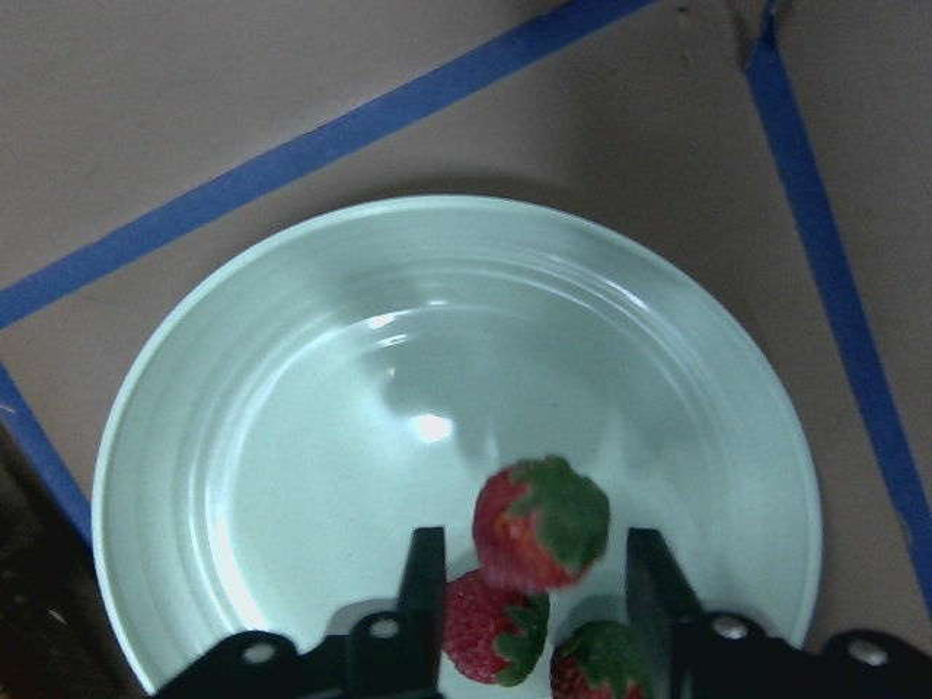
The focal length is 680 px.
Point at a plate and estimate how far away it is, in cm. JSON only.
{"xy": [325, 404], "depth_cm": 19.5}
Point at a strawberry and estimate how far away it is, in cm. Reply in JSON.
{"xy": [542, 513], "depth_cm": 15.9}
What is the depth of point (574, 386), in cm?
19.2
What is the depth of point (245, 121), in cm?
18.3
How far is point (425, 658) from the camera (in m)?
0.10
